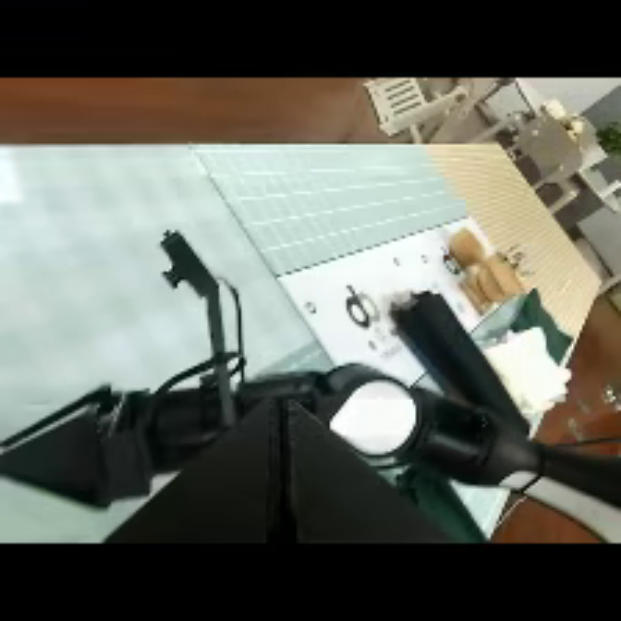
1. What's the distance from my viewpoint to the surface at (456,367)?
48.7in.
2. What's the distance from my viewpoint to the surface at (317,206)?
49.4in.
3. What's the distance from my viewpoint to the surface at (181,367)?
30.4in.
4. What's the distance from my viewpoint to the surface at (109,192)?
33.4in.
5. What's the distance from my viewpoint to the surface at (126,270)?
31.3in.
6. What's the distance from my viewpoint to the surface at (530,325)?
68.5in.
